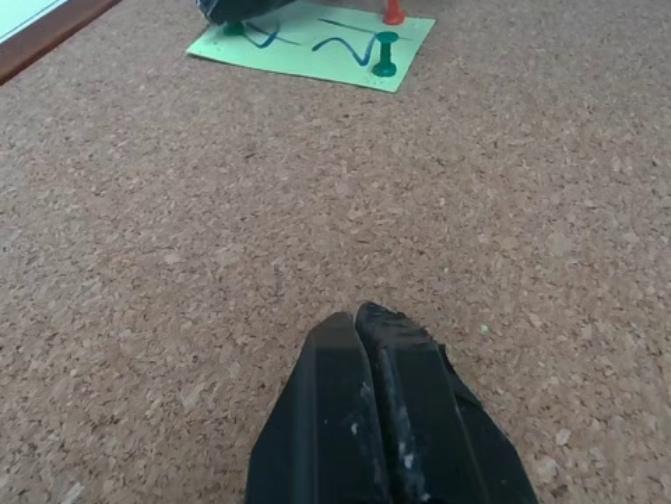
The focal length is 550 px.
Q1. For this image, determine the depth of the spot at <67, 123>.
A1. 15.9 cm

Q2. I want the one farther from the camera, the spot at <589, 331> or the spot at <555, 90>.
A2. The spot at <555, 90>

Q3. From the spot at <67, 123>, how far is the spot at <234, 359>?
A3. 10.1 cm

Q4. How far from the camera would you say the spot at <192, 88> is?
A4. 17.1 cm

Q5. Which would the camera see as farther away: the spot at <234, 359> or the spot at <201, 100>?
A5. The spot at <201, 100>

